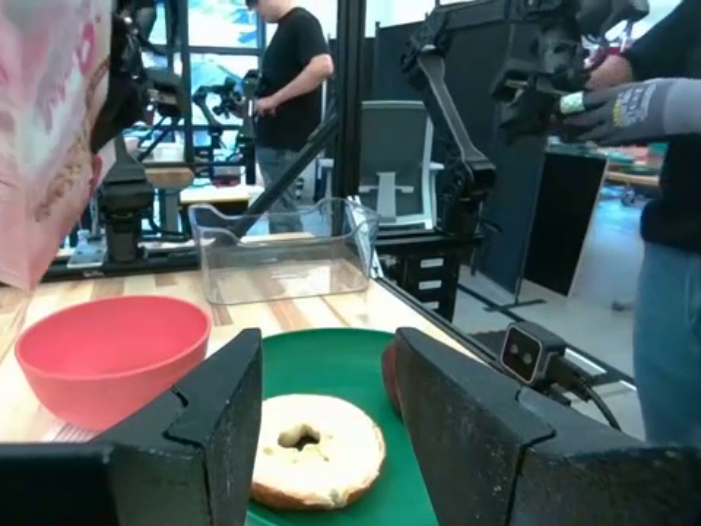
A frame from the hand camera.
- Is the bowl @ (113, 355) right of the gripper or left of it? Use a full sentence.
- To bring the tool in line with the bowl @ (113, 355), nudge it left.
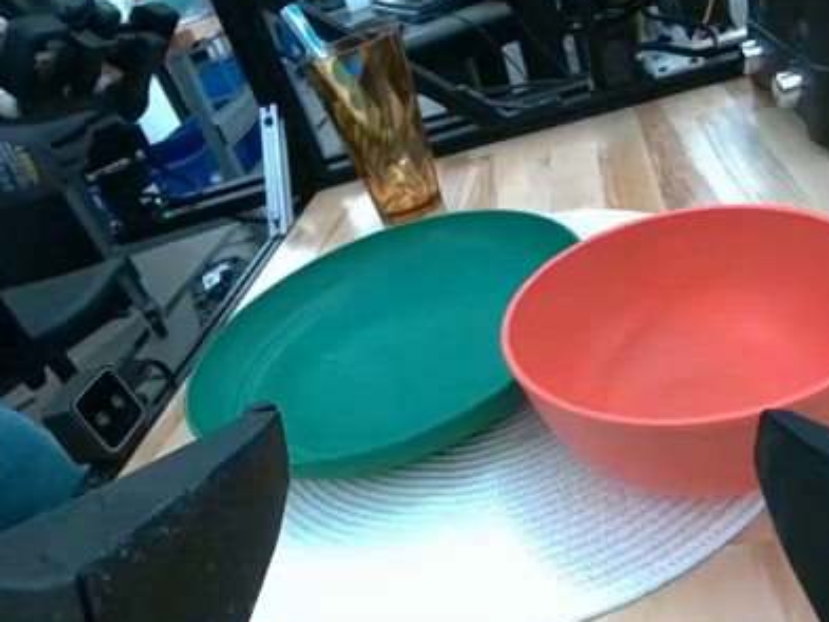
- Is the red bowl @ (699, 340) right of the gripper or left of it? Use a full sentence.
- To bring the tool in line with the red bowl @ (699, 340), nudge it right.
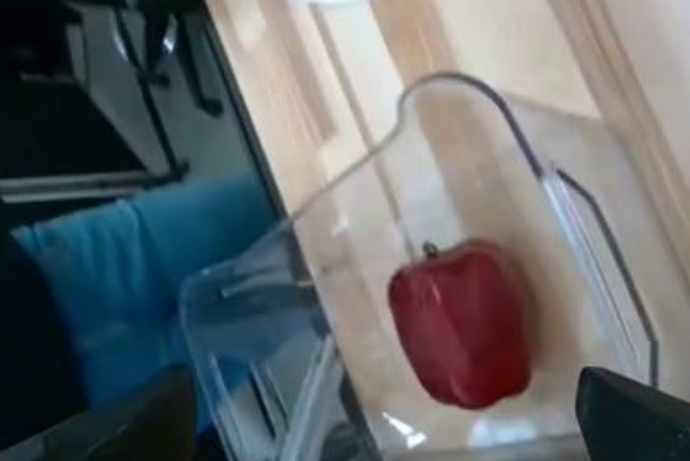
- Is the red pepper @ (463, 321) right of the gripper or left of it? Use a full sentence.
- To bring the tool in line with the red pepper @ (463, 321), nudge it right.
